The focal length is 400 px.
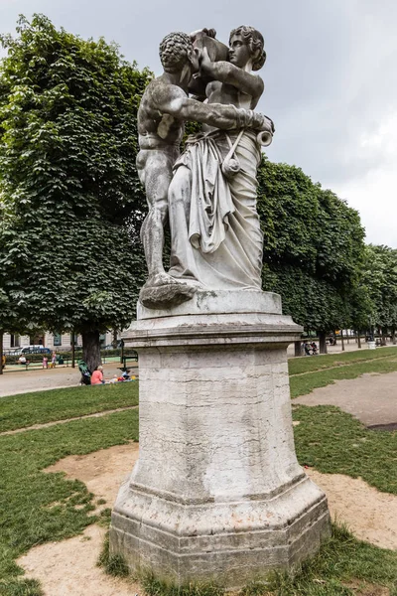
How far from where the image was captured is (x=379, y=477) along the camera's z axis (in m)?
4.98

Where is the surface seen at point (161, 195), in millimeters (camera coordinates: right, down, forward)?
(-350, -966, 3789)

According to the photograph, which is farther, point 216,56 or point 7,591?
point 216,56

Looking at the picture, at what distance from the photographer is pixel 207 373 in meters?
3.17

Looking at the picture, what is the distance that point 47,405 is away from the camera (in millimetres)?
10492

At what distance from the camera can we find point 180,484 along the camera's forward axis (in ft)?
10.2

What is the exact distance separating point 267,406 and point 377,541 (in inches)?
63.2

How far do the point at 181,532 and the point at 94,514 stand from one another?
1812mm

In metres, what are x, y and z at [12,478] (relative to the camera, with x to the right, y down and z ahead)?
(-2.46, 2.38, 5.34)

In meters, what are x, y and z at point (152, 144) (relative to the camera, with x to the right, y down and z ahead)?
(-0.45, -1.50, 3.95)

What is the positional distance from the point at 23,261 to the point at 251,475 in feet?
37.7

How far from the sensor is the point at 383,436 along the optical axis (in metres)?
6.74

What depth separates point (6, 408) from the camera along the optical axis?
10367 mm

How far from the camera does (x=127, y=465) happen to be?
575 centimetres

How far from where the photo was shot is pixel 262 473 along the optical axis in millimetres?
3150

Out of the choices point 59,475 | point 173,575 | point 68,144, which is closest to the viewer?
point 173,575

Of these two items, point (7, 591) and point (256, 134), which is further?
point (256, 134)

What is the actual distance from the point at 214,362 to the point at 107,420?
6196mm

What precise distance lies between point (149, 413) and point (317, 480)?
2.75 metres

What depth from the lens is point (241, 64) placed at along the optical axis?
408cm

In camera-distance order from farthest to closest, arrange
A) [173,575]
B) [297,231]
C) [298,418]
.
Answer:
1. [297,231]
2. [298,418]
3. [173,575]

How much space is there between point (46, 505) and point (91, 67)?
1446 cm

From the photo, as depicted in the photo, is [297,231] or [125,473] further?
[297,231]
